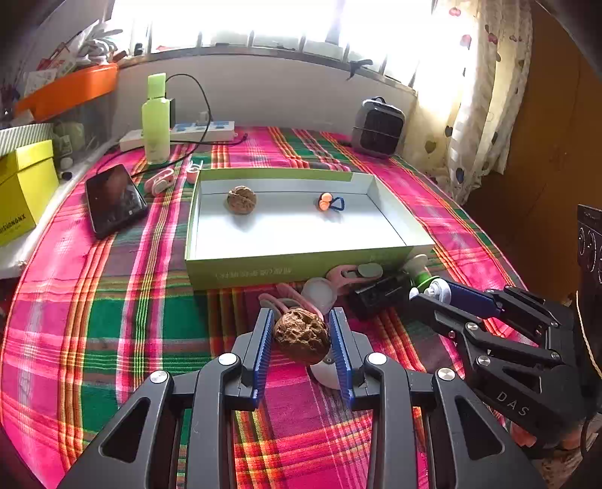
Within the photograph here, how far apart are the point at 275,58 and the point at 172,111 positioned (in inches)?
12.32

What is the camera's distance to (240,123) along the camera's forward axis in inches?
21.66

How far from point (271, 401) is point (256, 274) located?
0.315ft

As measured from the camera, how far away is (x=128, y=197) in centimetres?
22.2

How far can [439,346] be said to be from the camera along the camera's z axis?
17.3 cm

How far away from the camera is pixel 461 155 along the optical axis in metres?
0.517

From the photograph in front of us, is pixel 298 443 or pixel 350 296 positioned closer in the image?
pixel 298 443

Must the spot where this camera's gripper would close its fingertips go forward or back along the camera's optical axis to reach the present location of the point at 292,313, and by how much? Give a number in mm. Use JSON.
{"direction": "back", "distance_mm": 21}

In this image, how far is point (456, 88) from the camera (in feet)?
1.570

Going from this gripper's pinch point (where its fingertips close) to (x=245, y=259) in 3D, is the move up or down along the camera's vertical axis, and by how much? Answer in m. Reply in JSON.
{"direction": "up", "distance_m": 0.032}

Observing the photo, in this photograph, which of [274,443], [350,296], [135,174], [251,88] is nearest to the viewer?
[274,443]

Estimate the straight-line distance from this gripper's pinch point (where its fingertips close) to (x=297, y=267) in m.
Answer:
0.059

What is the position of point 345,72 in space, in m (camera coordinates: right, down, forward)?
(0.129, -0.535, 0.510)

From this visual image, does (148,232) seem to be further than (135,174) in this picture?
No

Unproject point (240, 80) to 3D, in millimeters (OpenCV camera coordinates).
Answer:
(-159, -459, 465)

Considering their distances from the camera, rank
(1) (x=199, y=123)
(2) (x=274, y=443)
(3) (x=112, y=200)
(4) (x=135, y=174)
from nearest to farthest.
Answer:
(2) (x=274, y=443)
(3) (x=112, y=200)
(4) (x=135, y=174)
(1) (x=199, y=123)

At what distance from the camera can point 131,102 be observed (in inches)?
15.24

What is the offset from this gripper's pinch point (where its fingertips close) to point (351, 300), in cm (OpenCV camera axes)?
(4.2, 0.2, 5.5)

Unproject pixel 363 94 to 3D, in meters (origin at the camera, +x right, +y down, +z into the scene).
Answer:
(0.193, -0.499, 0.575)

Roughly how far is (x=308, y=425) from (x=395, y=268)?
171 mm

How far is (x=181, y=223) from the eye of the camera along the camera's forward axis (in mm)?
222

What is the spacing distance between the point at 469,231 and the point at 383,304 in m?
0.300

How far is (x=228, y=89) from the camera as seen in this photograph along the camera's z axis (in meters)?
0.473

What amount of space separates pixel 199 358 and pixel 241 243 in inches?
4.51

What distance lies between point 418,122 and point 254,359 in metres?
0.863

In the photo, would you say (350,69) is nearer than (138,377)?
No

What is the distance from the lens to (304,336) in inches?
4.00
